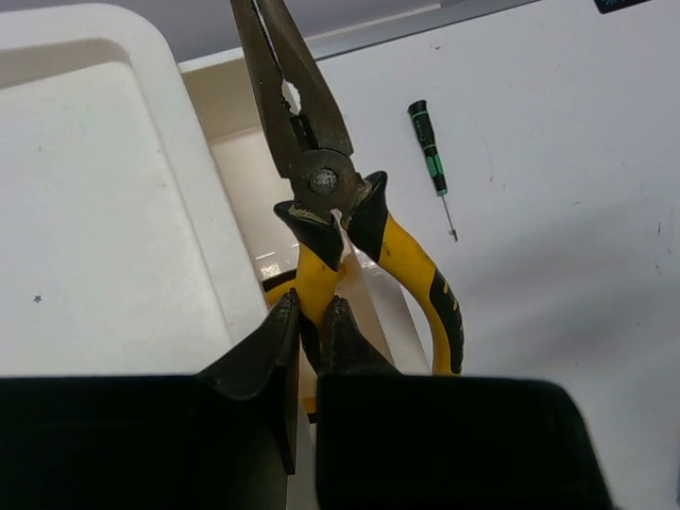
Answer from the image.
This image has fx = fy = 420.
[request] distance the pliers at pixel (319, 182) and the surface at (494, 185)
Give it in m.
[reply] 0.366
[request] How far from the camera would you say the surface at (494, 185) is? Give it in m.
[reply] 0.431
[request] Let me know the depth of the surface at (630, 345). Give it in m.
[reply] 0.422
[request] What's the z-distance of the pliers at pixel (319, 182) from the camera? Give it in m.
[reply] 0.113
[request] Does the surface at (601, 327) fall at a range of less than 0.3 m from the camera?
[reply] No.
